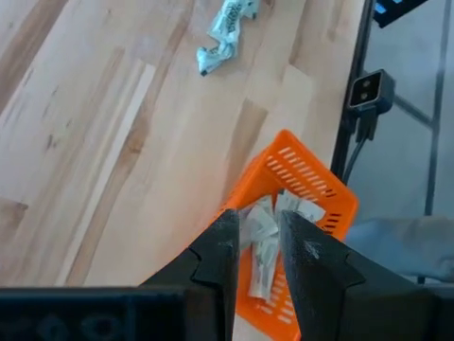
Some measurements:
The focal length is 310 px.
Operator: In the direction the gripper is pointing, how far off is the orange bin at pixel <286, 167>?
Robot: 0.196 metres.
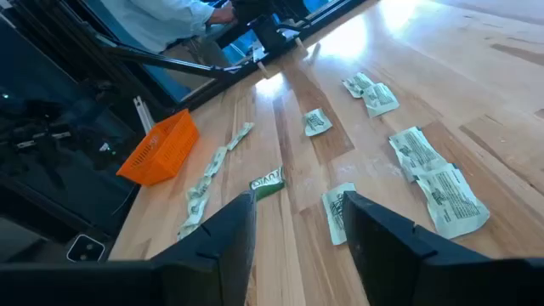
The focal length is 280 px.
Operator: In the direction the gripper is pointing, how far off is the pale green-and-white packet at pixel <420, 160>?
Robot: 0.131 metres.
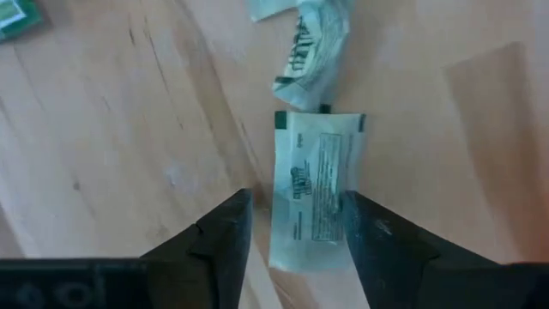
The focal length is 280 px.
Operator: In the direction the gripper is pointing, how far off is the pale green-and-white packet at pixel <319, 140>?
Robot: 0.005 metres.
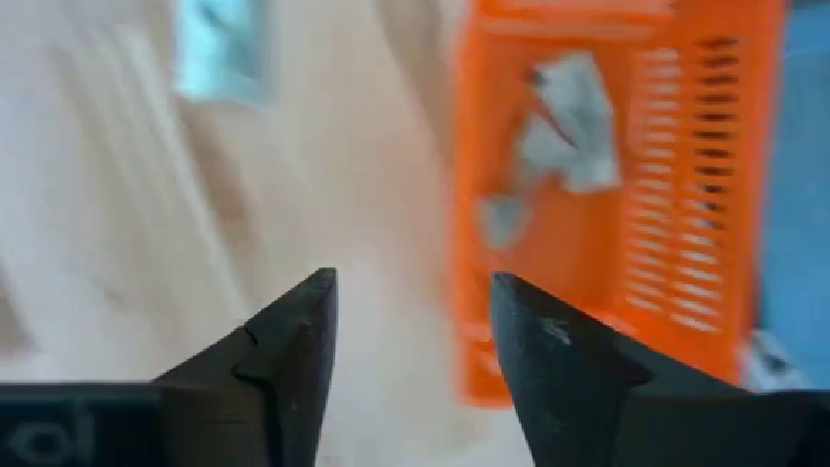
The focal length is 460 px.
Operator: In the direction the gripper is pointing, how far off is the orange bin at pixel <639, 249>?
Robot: 0.098 metres.
